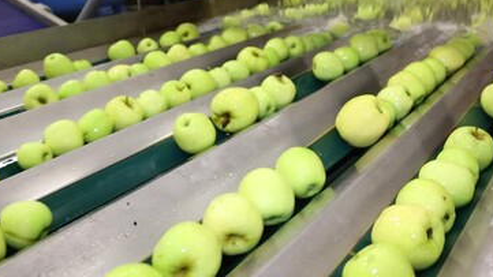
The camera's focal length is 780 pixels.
Operator: how big is the green apple at 411,234 lengthwise
Answer in centimetres. Return JSON.
Robot: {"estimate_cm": 7.5}
Operator: Camera-to-green apple at 411,234 range? Answer in centimetres. Return JSON.
Robot: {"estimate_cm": 81.1}
